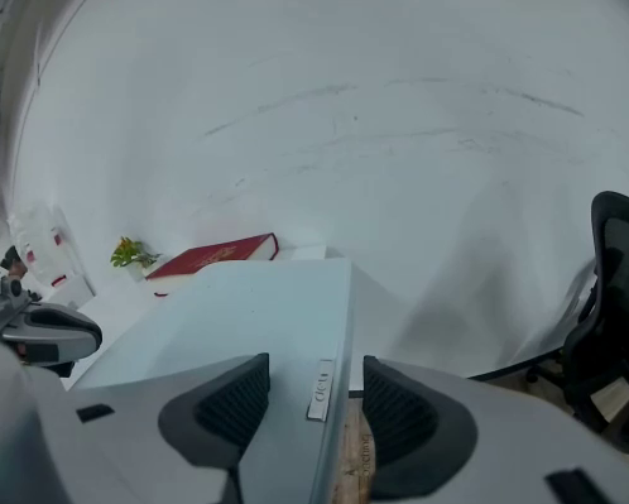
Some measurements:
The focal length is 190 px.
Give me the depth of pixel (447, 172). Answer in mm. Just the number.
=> 331
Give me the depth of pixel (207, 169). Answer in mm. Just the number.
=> 403
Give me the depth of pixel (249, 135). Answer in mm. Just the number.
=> 363
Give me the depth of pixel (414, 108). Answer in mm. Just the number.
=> 294
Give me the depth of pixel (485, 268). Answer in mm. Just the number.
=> 396
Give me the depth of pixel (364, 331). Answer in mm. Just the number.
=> 530
